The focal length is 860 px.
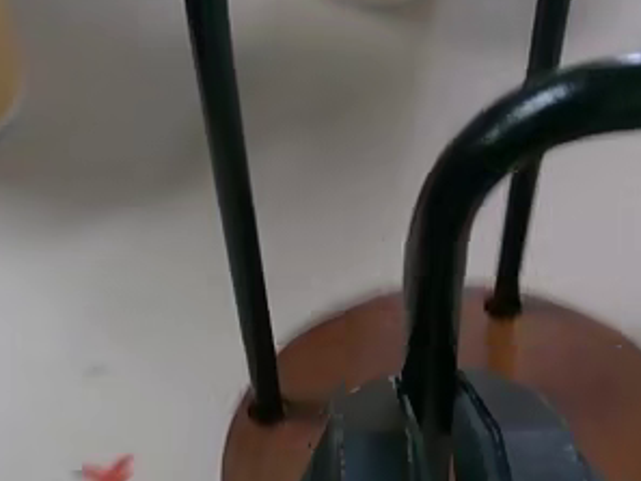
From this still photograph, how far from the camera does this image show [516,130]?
0.235ft

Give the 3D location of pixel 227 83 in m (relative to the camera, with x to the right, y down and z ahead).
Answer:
(-0.013, -0.021, 0.119)

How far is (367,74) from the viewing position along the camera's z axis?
0.29m

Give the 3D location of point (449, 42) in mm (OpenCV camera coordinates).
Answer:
(45, -68, 299)

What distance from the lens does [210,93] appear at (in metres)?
0.12

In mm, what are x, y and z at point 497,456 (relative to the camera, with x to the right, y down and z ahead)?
(16, 19, 75)

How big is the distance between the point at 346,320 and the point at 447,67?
0.12 metres

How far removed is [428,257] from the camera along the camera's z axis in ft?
0.26

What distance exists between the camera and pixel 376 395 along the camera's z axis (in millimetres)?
85

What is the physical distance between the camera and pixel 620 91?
2.74 inches

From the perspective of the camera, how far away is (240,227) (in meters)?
0.14

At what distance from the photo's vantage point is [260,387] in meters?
0.18

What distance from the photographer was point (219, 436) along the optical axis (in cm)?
19.9
